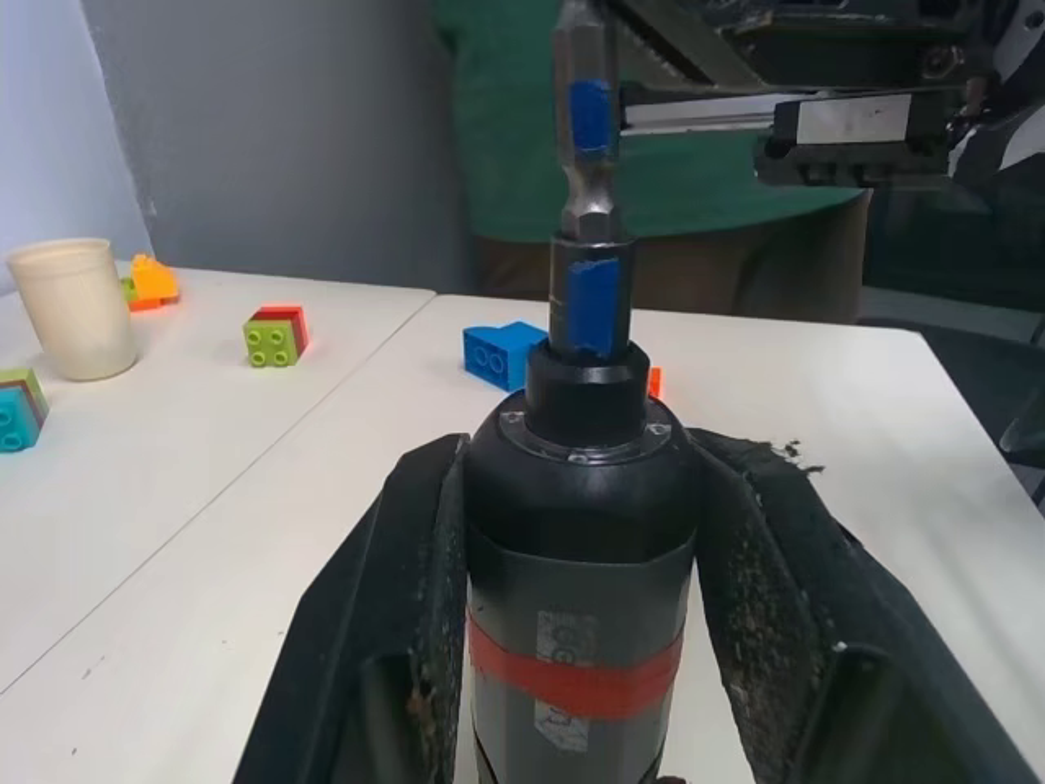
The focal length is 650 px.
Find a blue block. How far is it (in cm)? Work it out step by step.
Pixel: (495, 350)
Edges: (483, 380), (509, 324)
Size in the image = sqrt((509 - 483)^2 + (380 - 324)^2) = 62 px
Physical size ≈ 4.2 cm
Distance from the camera = focal length * physical size / size in the image = 650 * 4.2 / 62 = 44.0 cm
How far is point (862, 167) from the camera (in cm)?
11.7
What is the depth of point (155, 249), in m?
0.797
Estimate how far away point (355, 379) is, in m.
0.440
